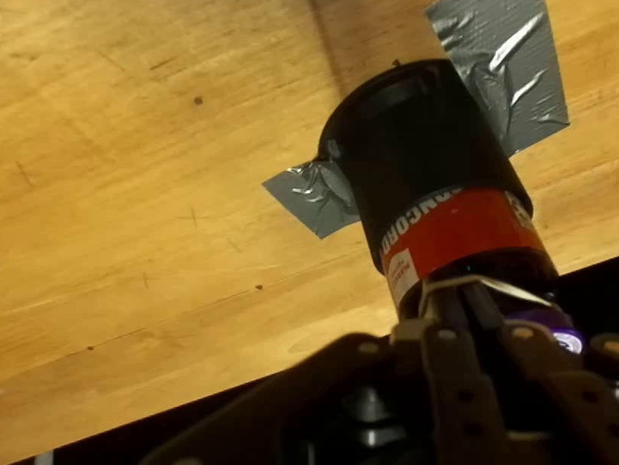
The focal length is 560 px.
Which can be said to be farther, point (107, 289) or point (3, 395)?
point (3, 395)

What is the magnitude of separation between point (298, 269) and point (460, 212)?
18.1cm

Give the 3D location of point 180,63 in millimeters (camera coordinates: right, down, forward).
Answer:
(-53, -70, 236)

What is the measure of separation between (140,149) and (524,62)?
19.2 centimetres

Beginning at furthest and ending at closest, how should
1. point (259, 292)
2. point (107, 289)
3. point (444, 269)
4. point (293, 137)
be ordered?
1. point (259, 292)
2. point (107, 289)
3. point (293, 137)
4. point (444, 269)

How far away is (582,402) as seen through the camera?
3.44 inches

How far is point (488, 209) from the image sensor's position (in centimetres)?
23.2

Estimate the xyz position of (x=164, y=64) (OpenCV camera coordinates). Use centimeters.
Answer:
(-6.0, -7.0, 23.6)

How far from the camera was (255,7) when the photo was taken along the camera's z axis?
0.722 ft

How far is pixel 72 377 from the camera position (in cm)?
45.9

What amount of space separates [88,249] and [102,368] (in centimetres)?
16.4

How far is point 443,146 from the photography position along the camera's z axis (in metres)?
0.247

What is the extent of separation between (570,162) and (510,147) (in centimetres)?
5.5

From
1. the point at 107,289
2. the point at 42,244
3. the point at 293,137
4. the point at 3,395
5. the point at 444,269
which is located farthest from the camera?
the point at 3,395

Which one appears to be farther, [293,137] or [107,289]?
[107,289]

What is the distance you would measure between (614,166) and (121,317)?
0.354m

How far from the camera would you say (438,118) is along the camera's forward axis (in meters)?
0.253

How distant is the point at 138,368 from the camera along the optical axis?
46.9 cm

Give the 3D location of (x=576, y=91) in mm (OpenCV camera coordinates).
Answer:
(145, -77, 293)

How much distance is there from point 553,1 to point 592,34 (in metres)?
0.035

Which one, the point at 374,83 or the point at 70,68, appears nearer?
the point at 70,68

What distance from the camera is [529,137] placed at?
319 mm

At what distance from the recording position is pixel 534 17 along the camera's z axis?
24.7 centimetres
